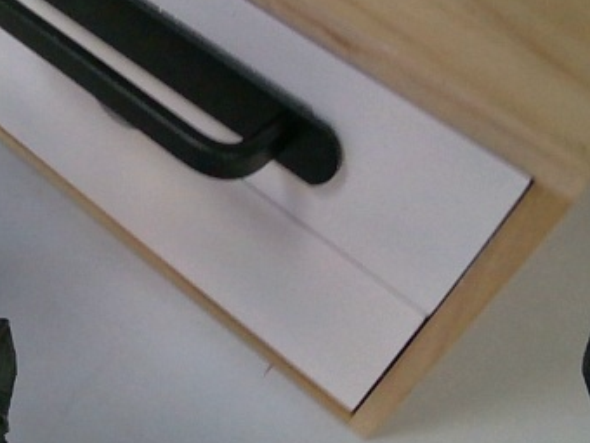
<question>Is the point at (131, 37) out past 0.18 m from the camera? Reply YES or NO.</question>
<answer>YES</answer>
